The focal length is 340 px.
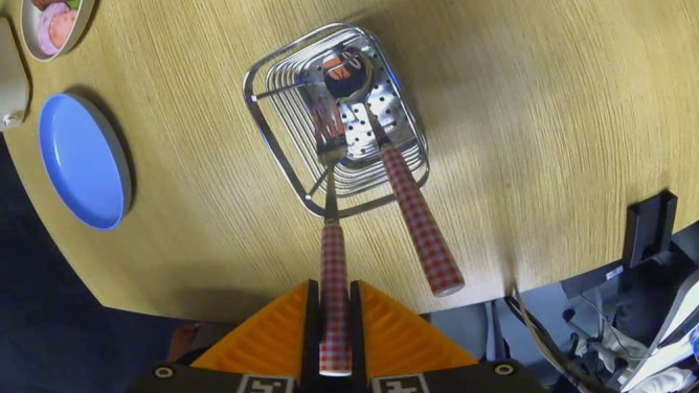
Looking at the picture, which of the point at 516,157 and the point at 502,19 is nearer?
the point at 502,19

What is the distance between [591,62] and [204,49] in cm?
32.4

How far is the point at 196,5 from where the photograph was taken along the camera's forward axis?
0.773 ft

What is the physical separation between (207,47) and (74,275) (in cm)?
80.4

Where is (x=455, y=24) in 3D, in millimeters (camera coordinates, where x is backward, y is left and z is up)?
(-206, -78, 137)

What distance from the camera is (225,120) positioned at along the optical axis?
0.287 meters

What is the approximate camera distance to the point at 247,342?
3.70 inches

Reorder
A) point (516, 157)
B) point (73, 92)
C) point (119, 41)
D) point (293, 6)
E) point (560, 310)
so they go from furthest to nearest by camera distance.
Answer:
point (560, 310) → point (73, 92) → point (119, 41) → point (516, 157) → point (293, 6)

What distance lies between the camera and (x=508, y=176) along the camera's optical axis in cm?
25.6

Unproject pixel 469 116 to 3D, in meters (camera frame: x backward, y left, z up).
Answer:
(-0.239, -0.090, 0.066)

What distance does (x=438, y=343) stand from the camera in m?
0.092

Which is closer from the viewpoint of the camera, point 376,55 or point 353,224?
point 376,55

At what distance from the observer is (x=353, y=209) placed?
286 millimetres

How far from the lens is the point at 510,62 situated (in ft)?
0.692

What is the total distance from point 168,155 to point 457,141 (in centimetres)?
28.3

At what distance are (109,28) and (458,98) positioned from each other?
0.371 meters

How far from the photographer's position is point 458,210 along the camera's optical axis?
0.281 meters
